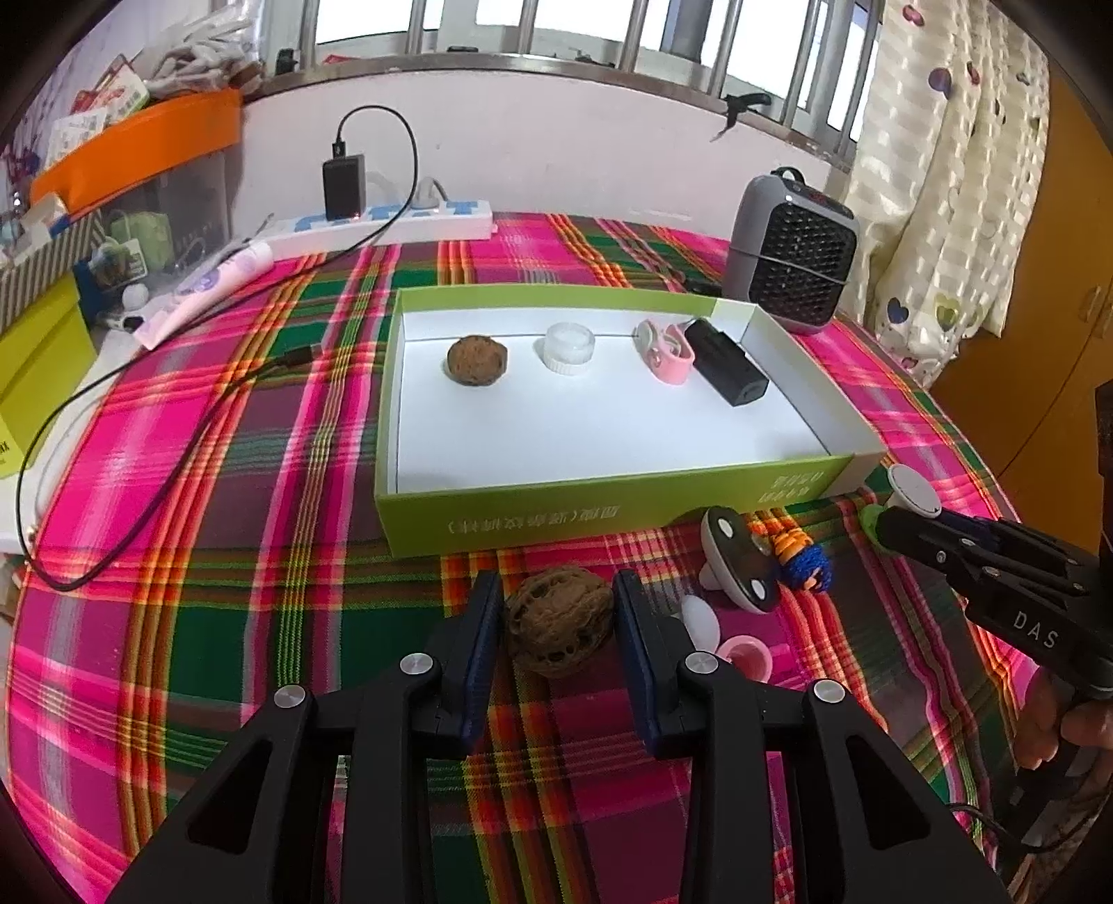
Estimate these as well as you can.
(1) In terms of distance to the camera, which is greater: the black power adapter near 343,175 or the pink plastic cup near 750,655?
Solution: the black power adapter
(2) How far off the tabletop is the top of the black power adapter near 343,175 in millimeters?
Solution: approximately 91 millimetres
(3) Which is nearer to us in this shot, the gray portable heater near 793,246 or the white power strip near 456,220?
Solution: the gray portable heater
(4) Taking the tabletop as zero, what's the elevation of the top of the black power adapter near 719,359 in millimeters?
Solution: approximately 24 millimetres
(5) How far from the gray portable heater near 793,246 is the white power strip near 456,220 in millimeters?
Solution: approximately 301 millimetres
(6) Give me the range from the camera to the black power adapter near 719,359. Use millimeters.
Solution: approximately 237 millimetres
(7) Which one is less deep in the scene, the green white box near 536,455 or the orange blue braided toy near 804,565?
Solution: the orange blue braided toy
